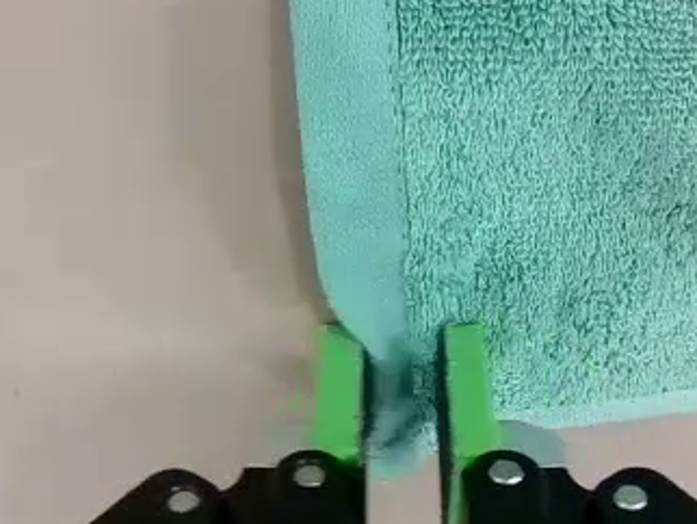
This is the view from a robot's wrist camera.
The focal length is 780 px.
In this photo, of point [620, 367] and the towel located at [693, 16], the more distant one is point [620, 367].
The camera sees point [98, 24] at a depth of 12.6 centimetres.
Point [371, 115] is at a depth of 13.5 centimetres.
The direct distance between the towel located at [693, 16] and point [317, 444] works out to 10.0 centimetres.
